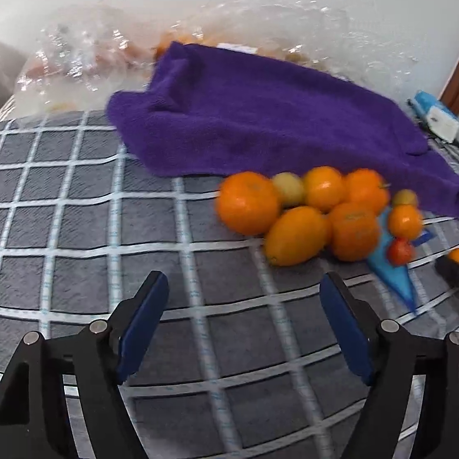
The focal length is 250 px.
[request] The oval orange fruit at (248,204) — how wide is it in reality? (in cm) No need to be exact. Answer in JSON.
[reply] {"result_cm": 4}
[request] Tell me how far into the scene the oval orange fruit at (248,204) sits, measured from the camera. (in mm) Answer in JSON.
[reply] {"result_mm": 145}
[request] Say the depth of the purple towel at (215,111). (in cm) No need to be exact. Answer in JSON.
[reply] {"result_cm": 24}
